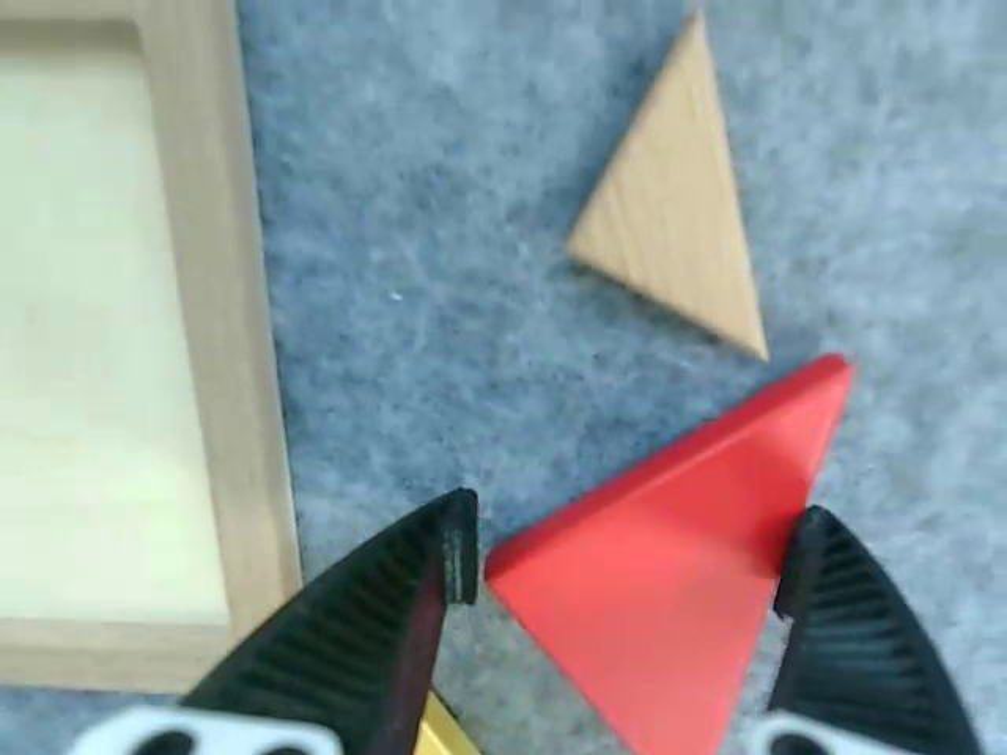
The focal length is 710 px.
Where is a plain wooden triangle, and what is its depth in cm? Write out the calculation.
Position in the image: (677, 205)
Edges: (580, 210), (733, 182)
Size in pixels = √((733 - 580)² + (210 - 182)²) = 156 px
Physical size ≈ 2.1 cm
Depth = focal length · physical size / size in pixels = 710 · 2.1 / 156 = 9.6 cm
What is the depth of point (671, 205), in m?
0.10
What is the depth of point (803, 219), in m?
0.11
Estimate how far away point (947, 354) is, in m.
0.12
